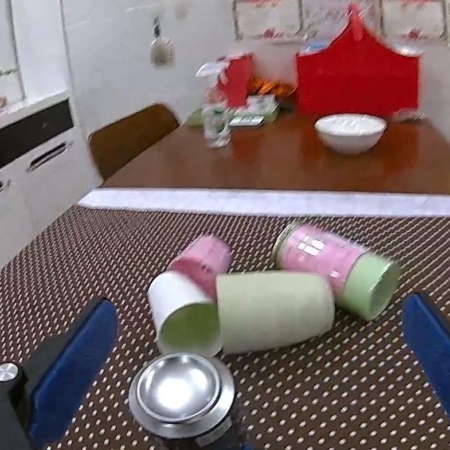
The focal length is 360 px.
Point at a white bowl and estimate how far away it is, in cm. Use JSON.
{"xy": [345, 133], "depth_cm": 78.2}
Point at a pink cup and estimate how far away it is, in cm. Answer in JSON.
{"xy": [304, 247], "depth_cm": 39.1}
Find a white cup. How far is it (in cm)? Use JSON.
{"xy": [186, 317], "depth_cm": 31.9}
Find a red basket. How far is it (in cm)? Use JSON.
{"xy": [361, 77], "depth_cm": 108.2}
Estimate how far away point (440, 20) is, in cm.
109.9
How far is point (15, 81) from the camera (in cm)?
147.8
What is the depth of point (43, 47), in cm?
142.0
